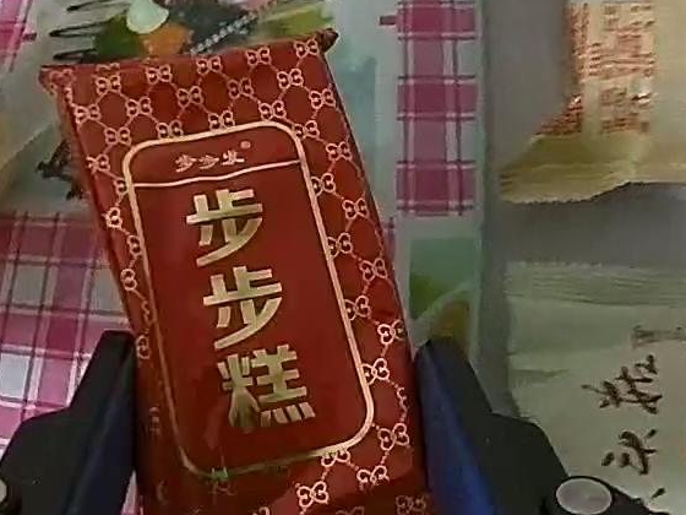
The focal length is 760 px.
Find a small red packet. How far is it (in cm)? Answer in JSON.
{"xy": [288, 514], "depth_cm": 10.3}
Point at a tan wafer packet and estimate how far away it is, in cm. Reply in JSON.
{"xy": [641, 115], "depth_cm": 15.4}
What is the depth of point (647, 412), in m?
0.142
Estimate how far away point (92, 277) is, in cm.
20.3
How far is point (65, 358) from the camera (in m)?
0.194
